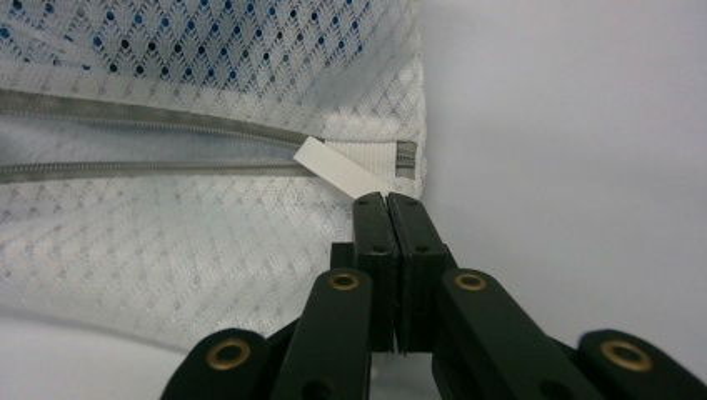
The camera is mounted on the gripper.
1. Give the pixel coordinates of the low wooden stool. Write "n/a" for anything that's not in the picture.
n/a
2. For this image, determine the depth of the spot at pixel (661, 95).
14.5 cm.
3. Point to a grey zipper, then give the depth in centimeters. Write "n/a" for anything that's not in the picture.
(152, 125), 13.0 cm
